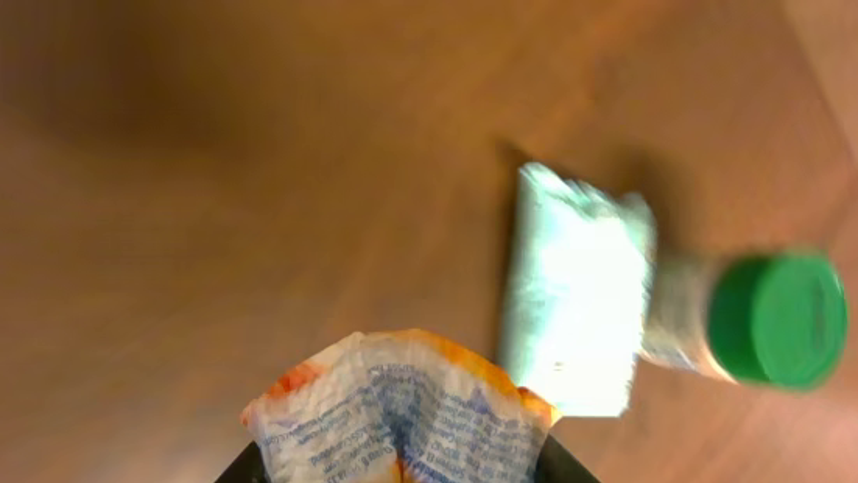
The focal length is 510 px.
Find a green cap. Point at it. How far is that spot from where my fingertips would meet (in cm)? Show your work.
Where the fingertips would meet: at (390, 464), depth ≈ 9.5 cm
Green cap: at (777, 312), depth ≈ 22.9 cm
Ahead = object depth - fingertip depth = 22.9 - 9.5 = 13.4 cm
Right of the fingertips ≈ 17.7 cm
Down from the fingertips ≈ -1.9 cm
Straight-line distance = √(ahead² + right² + down²) = √(13.4² + 17.7² + (-1.9)²) = 22.3 cm
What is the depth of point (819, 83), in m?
0.36
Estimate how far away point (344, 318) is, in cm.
25.0
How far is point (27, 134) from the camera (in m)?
0.20
